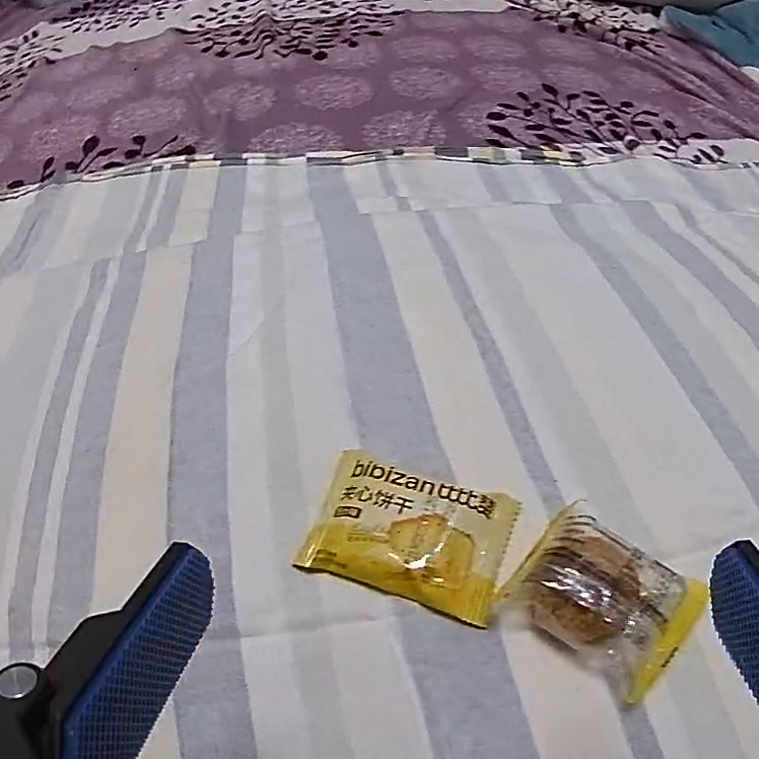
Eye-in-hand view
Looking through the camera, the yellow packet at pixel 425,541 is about 221 millimetres away.
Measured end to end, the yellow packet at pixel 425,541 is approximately 71 millimetres.
